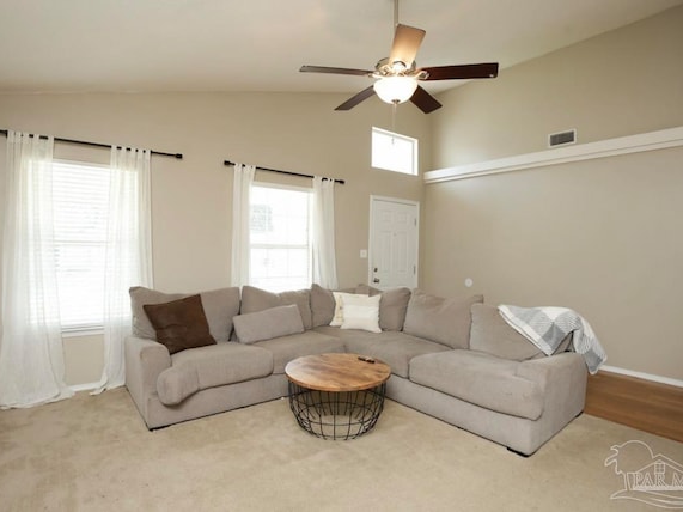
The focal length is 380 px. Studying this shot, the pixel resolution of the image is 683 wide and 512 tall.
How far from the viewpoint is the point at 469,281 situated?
18.9ft

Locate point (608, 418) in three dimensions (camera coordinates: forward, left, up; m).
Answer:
(3.10, -2.14, -1.30)

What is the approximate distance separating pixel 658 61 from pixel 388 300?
152 inches

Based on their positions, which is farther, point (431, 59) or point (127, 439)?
point (431, 59)

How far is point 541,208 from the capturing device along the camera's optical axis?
16.4 feet

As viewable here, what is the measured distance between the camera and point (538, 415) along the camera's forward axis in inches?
97.4

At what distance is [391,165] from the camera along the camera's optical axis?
5.89 meters

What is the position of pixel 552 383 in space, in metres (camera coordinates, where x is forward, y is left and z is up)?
(2.59, -1.42, -0.86)

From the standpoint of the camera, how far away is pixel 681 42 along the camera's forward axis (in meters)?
3.98

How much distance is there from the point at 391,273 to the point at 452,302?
2141 mm

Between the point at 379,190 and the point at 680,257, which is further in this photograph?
the point at 379,190

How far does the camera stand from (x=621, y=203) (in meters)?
4.34

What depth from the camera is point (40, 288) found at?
3.23 m

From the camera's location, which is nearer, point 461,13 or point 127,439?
point 127,439

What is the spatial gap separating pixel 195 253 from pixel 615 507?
3.88 metres

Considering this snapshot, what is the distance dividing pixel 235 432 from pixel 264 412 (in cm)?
38

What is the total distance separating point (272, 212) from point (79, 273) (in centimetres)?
205

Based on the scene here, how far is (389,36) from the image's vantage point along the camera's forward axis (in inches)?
139

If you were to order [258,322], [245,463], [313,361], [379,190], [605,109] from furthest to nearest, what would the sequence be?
1. [379,190]
2. [605,109]
3. [258,322]
4. [313,361]
5. [245,463]

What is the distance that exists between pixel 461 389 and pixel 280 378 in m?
1.53

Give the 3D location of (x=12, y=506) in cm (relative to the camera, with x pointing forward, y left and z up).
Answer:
(194, 166, -127)

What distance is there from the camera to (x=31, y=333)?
3.21 m

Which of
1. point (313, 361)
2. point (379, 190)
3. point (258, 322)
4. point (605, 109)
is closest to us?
point (313, 361)
